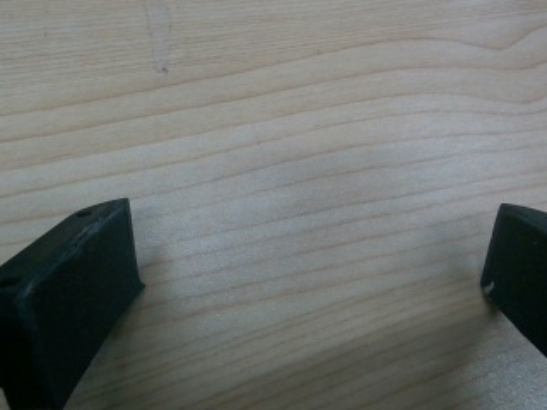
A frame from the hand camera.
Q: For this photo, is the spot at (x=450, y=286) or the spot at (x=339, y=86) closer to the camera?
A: the spot at (x=450, y=286)
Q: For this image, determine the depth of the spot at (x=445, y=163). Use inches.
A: 4.5 inches
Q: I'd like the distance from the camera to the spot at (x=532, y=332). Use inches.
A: 3.0 inches
